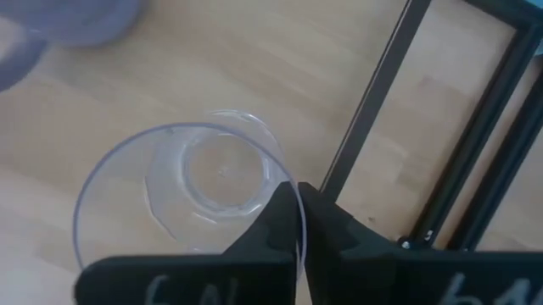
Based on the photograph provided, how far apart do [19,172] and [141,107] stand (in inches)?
6.85

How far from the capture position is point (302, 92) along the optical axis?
35.3 cm

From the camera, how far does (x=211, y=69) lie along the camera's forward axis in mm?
348

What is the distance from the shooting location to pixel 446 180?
356mm

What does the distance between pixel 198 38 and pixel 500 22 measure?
0.387 m

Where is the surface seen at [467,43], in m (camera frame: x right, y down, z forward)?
(0.254, -0.143, 0.353)

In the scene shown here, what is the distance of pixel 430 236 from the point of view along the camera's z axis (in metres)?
0.355

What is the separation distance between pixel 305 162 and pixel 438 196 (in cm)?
18.1

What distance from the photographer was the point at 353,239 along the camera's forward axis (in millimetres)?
65

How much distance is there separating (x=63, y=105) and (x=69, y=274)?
219 mm

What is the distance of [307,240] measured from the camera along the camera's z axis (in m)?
0.087

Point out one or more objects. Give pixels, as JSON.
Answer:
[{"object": "small clear glass cup", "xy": [191, 191]}]

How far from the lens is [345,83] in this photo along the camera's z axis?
353mm

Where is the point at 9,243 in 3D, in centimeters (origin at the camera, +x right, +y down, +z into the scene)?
(-33.4, 11.4, 34.7)

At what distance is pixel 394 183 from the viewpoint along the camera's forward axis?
0.364m
